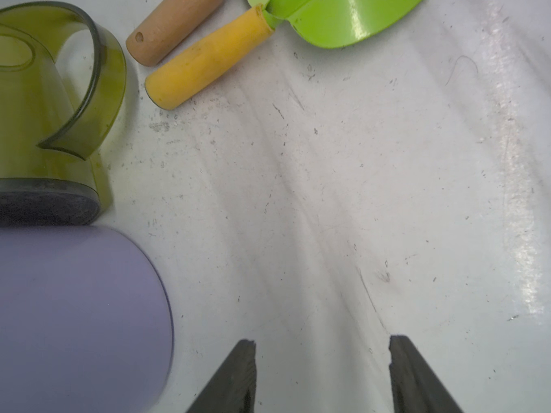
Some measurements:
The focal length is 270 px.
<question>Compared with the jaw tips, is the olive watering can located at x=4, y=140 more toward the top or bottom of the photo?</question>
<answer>top</answer>
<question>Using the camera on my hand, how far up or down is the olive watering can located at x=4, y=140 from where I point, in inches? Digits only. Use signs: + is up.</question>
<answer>1.7</answer>
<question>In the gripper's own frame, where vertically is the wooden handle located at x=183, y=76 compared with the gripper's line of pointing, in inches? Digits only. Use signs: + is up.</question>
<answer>2.8</answer>
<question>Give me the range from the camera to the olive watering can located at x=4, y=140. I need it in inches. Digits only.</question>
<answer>6.3</answer>
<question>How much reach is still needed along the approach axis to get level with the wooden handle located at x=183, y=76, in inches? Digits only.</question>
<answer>5.0</answer>
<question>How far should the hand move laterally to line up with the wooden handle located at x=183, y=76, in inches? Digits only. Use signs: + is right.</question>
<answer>-3.2</answer>
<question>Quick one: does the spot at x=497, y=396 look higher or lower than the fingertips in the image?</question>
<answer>lower</answer>
